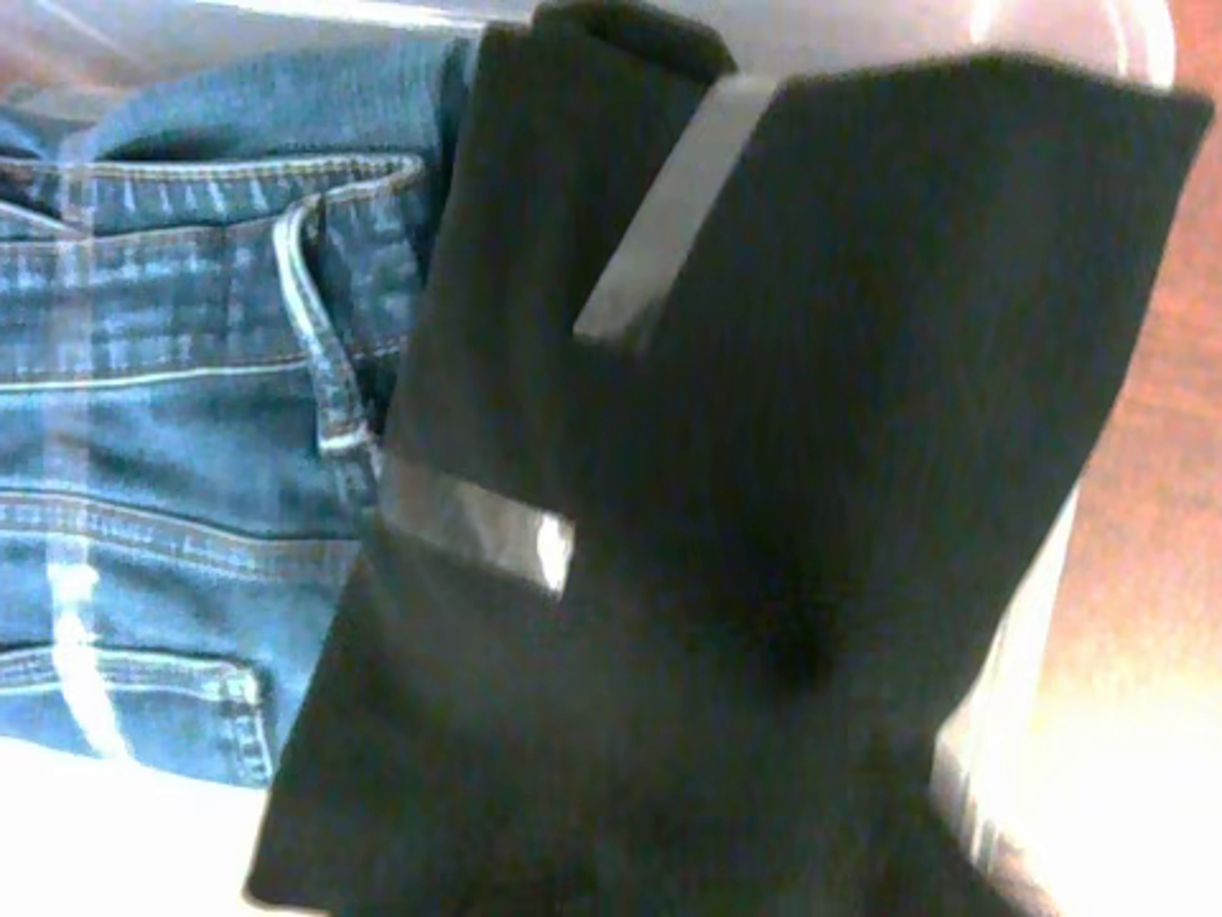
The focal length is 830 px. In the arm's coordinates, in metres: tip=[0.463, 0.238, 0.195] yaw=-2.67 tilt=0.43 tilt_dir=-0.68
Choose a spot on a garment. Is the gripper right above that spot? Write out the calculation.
Garment: at (151, 268)
Going straight down, the gripper lands at: (783, 530)
Error right in the image ≈ -0.157 m
Error up in the image ≈ 0.077 m
Image right, in the arm's axes = (cos(yaw), sin(yaw)) = (cos(-2.67), sin(-2.67)) = (-0.891, -0.454)
Image up, in the arm's axes = (-sin(yaw), cos(yaw)) = (0.454, -0.891)
Move = error right × image right + error up × image up = -0.157 × (-0.891, -0.454) + 0.077 × (0.454, -0.891) = (0.175, 0.003) m
Goal = tip + move = (0.463, 0.238) + (0.175, 0.003) = (0.638, 0.241) m
Distance to move = √(0.175² + 0.003²) = 0.175 m
Lined up (within 0.02 m)? 0.175 ≥ 0.02, so no
